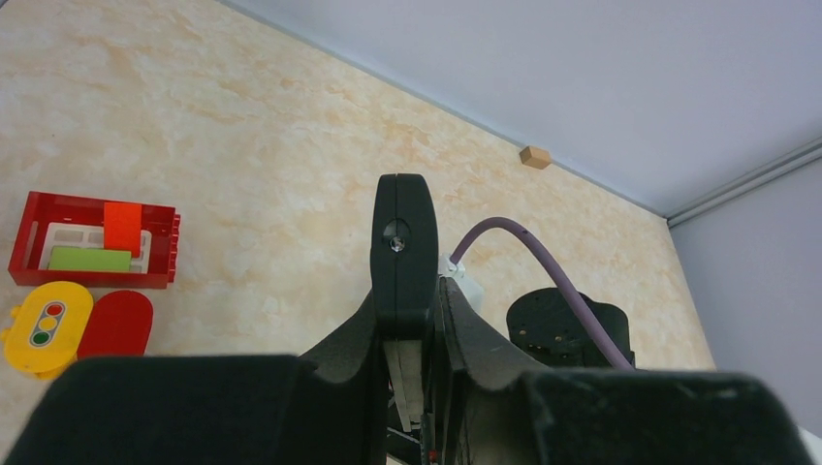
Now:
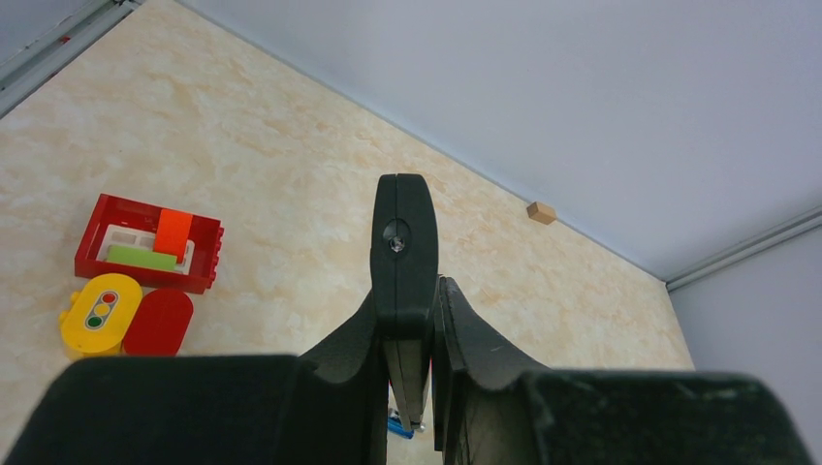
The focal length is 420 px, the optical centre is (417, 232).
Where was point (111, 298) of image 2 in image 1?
[58, 310]
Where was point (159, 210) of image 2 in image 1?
[103, 203]
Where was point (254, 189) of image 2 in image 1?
[214, 164]
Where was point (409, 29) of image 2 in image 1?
out of view
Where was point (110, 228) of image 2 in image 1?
[52, 226]
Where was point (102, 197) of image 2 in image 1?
[32, 195]
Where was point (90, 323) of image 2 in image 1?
[36, 339]
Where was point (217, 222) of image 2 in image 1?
[172, 209]
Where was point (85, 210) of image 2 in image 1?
[17, 210]
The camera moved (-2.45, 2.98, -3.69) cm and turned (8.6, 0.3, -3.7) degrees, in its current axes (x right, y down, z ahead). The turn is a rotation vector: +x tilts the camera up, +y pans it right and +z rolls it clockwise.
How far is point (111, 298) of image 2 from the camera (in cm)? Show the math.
In image 1: (58, 310)
Lens distortion: small
Without the rotation = (58, 310) rotated by (-8.6, -0.3, 3.7) degrees = (34, 353)
Parallax in x = 34 - 111 = -77 px
Pixels from centre = 34 - 417 = -383 px
Depth = (focal length * move right - pixels from centre * move ahead) / parallax = (420 * (-2.45) - (-383) * (-3.69)) / (-77) = (-1029 - 1413.27) / (-77) = -2442.27 / (-77) = 31.7 cm
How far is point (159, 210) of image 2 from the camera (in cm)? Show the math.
In image 1: (103, 203)
Lens distortion: small
Without the rotation = (103, 203) rotated by (-8.6, -0.3, 3.7) degrees = (101, 246)
Parallax in x = 101 - 159 = -58 px
Pixels from centre = 101 - 417 = -316 px
Depth = (focal length * move right - pixels from centre * move ahead) / parallax = (420 * (-2.45) - (-316) * (-3.69)) / (-58) = (-1029 - 1166.04) / (-58) = -2195.04 / (-58) = 37.8 cm
